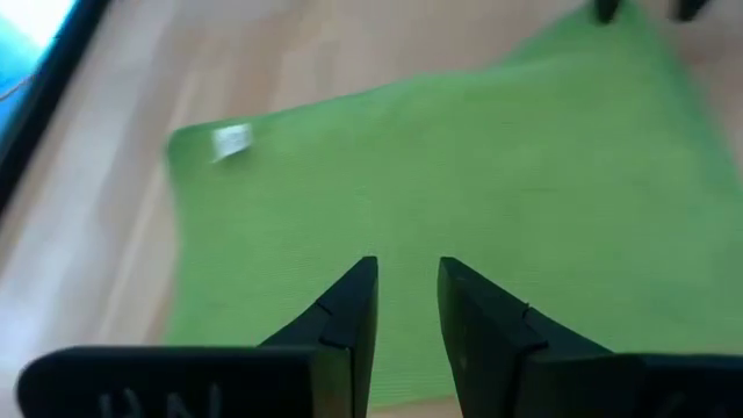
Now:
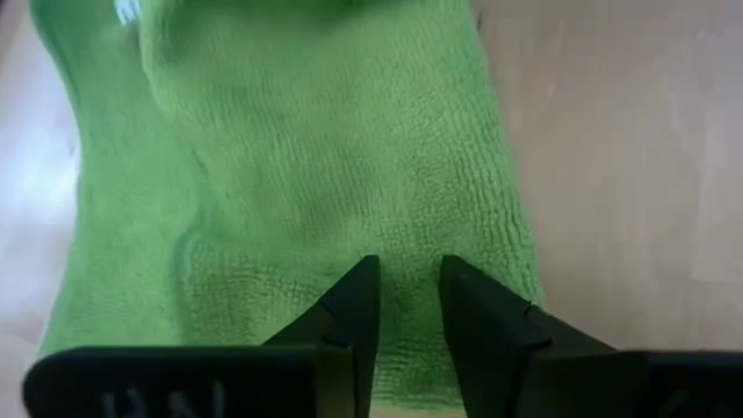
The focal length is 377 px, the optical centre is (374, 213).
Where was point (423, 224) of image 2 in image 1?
hidden
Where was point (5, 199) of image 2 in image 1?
[24, 344]
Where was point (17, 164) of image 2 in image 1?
[36, 314]
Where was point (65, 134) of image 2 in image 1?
[80, 284]
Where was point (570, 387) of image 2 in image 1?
on the gripper
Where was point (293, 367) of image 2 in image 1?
on the gripper
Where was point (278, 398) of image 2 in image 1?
on the gripper
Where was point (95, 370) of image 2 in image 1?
on the gripper
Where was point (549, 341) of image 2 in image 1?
on the gripper
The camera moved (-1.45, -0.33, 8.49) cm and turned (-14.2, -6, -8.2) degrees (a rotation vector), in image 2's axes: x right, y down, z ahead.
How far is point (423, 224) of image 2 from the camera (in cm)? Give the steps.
In image 1: hidden, so can't triangulate
Depth by eye: about 11.3 cm
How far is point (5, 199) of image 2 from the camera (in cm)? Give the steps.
In image 1: (24, 344)
Lens distortion: small
With the camera's turn undone = (24, 344) rotated by (14.2, 6, 8.2) degrees = (95, 198)
Shift in x = 95 - 5 = 90 px
Pixels from centre = 95 - 374 = -279 px
Depth = (focal length * move right - pixels from centre * move ahead) / shift = (377 * (-1.45) - (-279) * 8.49) / 90 = (-546.65 - (-2368.71)) / 90 = 1822.06 / 90 = 20.2 cm
